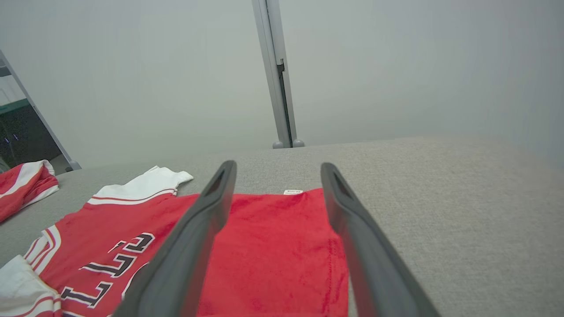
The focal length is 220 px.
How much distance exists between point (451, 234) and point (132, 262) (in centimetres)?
34.0

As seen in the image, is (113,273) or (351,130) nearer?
(113,273)

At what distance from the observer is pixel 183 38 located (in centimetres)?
62.0

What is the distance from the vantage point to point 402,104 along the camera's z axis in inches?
24.34

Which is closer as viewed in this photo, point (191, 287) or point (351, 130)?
point (191, 287)

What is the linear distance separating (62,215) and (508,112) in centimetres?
106.1

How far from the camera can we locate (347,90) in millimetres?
626

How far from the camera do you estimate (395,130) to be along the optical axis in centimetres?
66.0

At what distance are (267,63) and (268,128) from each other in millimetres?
202

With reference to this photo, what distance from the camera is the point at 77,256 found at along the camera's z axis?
257mm

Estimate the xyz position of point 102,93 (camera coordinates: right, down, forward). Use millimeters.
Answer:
(-646, -222, 753)

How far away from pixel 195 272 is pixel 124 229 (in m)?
0.298

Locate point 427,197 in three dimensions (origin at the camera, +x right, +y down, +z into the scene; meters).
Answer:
(0.176, 0.051, 0.255)

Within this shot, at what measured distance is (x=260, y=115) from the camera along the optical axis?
70.6 cm

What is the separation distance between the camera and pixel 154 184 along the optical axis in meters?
0.375

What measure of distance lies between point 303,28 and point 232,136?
40.5cm

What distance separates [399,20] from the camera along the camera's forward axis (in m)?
0.520

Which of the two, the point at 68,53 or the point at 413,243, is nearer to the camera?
the point at 413,243

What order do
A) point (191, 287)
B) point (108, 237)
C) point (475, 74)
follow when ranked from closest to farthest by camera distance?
point (191, 287) < point (108, 237) < point (475, 74)

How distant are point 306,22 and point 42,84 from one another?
100.7 cm

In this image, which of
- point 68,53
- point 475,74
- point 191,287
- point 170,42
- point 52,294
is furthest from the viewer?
point 68,53

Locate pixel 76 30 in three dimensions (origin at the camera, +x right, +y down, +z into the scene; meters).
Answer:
(-0.655, -0.402, 0.651)

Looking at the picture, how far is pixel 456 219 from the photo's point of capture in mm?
224
